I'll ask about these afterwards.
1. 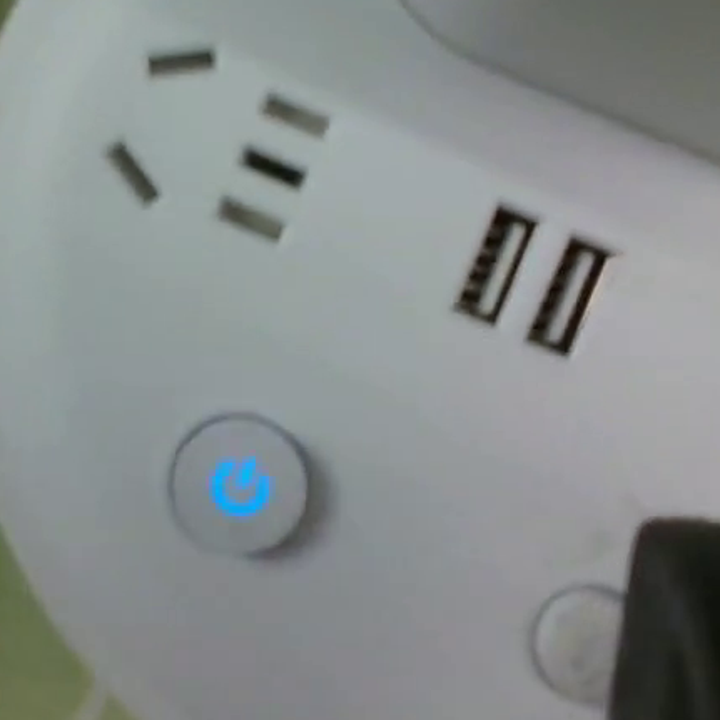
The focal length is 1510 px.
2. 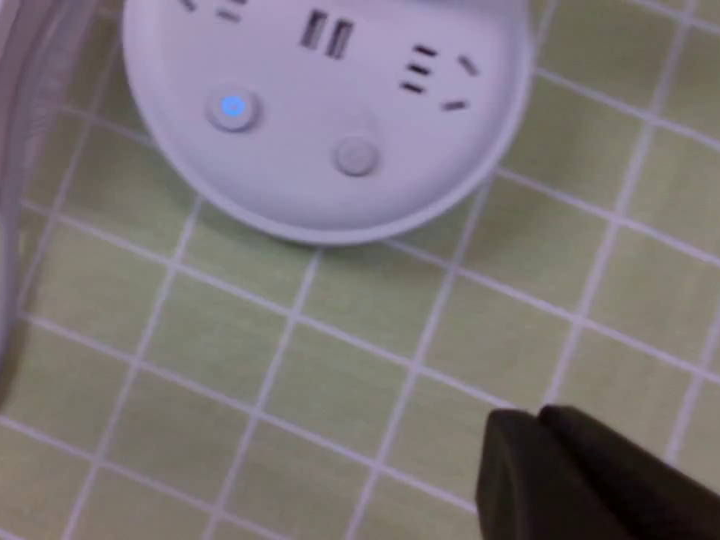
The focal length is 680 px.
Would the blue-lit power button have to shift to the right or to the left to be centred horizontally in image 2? right
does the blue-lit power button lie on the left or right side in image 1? left
